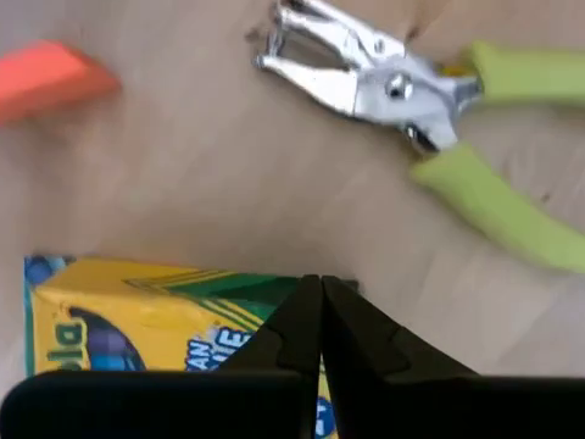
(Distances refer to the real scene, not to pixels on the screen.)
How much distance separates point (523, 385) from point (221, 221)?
112 mm

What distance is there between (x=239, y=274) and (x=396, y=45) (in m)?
0.087

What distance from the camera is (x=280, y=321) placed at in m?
0.076

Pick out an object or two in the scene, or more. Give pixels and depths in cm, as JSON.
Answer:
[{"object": "yellow-and-green crayon box", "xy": [150, 329], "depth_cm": 11.5}]

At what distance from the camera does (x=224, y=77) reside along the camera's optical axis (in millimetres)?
129

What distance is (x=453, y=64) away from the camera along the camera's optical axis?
128 mm

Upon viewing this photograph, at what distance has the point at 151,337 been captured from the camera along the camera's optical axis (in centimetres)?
11.5

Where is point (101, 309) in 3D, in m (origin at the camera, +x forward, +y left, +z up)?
(0.112, 0.056, -0.026)

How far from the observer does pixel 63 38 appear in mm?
126

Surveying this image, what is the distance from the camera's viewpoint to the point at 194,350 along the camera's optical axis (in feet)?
0.382

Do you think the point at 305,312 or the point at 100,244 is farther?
the point at 100,244

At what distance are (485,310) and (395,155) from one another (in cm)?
6.5

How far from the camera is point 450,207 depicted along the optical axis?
0.137 meters

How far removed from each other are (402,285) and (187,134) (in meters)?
0.092

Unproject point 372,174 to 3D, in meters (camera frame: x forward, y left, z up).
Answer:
(0.135, -0.027, 0.015)

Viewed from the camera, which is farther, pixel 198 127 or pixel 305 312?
pixel 198 127

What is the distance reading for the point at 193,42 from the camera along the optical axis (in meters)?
0.127

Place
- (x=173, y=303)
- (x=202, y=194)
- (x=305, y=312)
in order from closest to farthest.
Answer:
(x=305, y=312), (x=173, y=303), (x=202, y=194)
